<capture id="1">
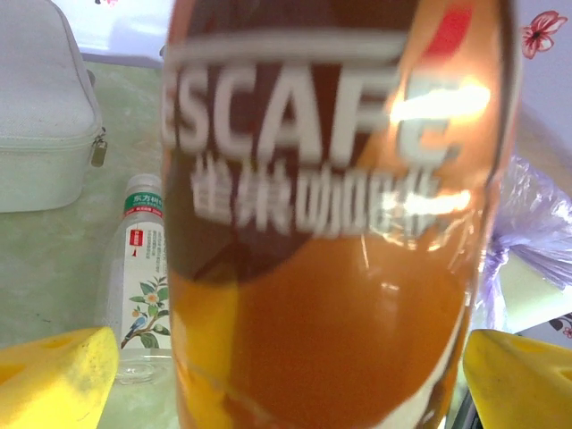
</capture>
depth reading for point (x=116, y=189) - 40 cm
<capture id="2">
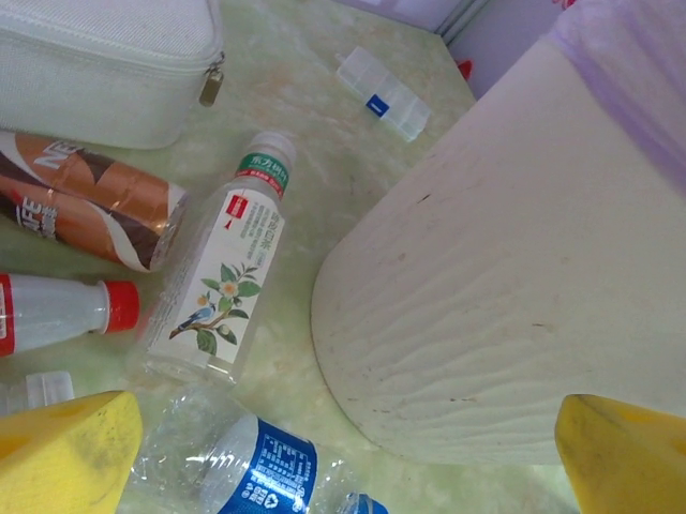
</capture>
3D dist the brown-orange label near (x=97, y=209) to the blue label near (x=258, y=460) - 16 cm
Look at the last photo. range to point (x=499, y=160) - 18 cm
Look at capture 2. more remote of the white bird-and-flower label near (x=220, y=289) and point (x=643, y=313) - The white bird-and-flower label near (x=220, y=289)
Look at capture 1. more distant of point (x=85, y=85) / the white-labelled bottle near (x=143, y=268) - Point (x=85, y=85)
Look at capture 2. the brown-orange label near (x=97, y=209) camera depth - 23 cm
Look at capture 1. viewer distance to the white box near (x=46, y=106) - 31 cm
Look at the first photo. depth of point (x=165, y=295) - 29 cm
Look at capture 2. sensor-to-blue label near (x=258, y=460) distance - 22 cm
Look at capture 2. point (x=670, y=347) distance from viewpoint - 14 cm
